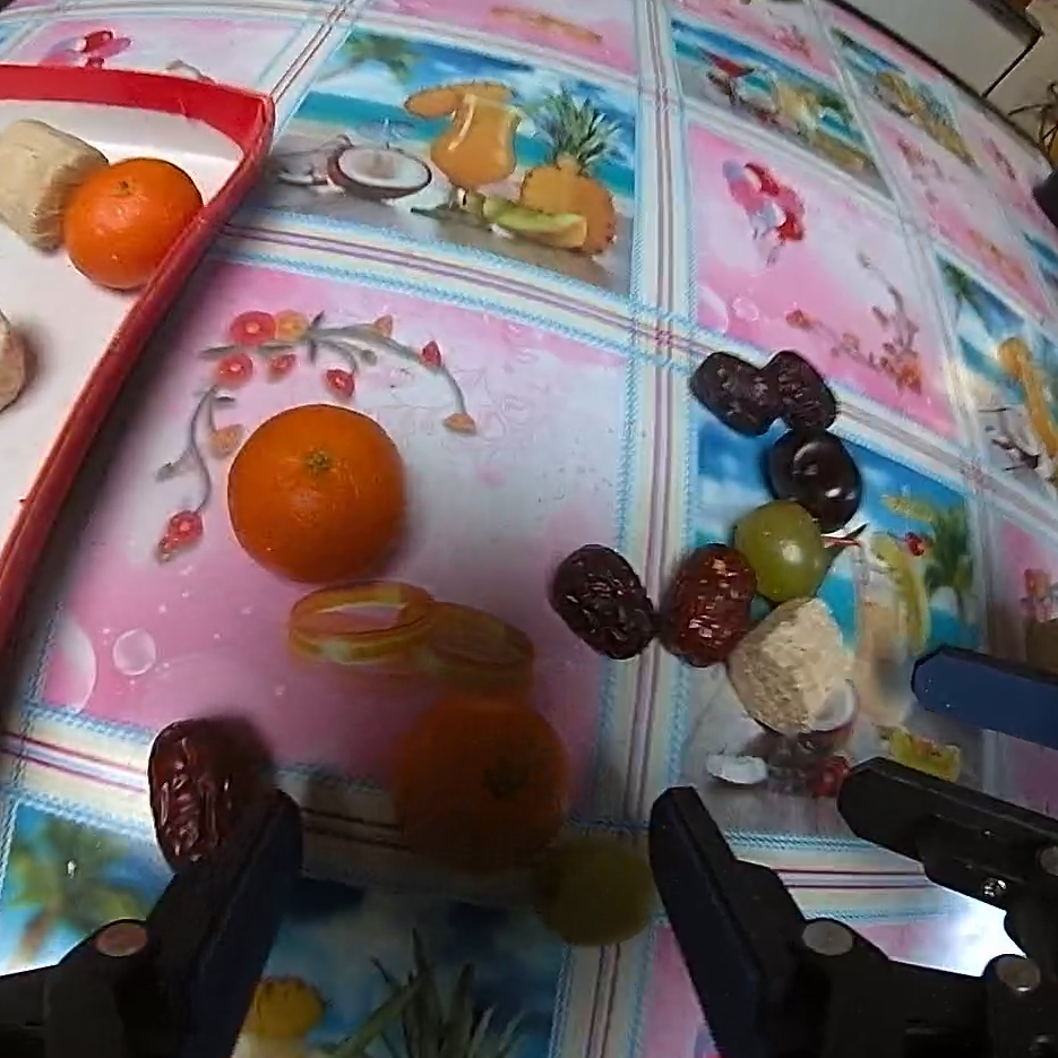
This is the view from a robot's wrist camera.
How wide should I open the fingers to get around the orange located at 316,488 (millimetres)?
35mm
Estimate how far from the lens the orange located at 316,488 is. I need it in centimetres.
12.6cm
